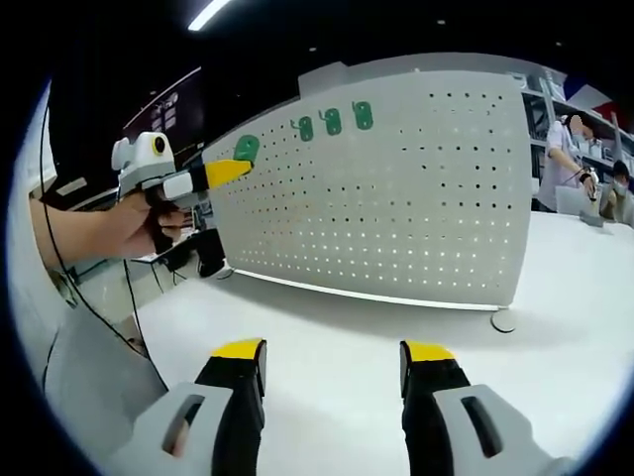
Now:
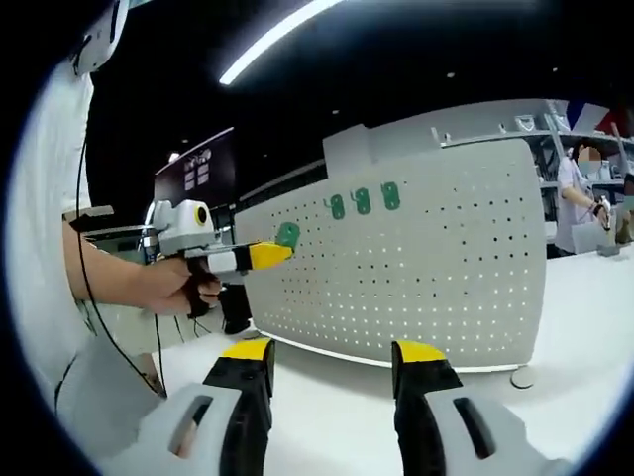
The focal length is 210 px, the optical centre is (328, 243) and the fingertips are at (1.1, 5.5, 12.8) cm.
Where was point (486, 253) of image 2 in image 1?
[467, 180]
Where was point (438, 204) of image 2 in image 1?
[414, 125]
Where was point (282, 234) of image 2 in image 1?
[239, 148]
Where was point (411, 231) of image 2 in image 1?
[385, 151]
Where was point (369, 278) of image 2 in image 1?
[340, 202]
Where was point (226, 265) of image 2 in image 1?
[182, 188]
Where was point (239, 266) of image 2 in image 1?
[195, 187]
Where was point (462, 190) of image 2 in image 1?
[441, 113]
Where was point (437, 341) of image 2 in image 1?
[413, 270]
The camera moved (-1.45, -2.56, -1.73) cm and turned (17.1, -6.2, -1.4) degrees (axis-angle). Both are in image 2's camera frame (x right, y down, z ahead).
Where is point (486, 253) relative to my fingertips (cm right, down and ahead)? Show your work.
In image 1: (467, 180)
Lens distortion: too large to triangulate
Depth by eye: about 23.9 cm
Right of the camera: about 22.7 cm
Down from the camera: about 1.3 cm
Offset = (right, down, depth) - fingertips = (22.7, 1.3, 23.9) - (1.1, 5.5, 12.8) = (21.6, -4.2, 11.1) cm
Is that point where the fingertips would close? no
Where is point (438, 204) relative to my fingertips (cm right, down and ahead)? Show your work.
In image 1: (414, 125)
Lens distortion: too large to triangulate
Depth by eye: about 27.5 cm
Right of the camera: about 16.1 cm
Down from the camera: about -5.8 cm
Offset = (right, down, depth) - fingertips = (16.1, -5.8, 27.5) - (1.1, 5.5, 12.8) = (15.0, -11.3, 14.7) cm
Is that point where the fingertips would close? no
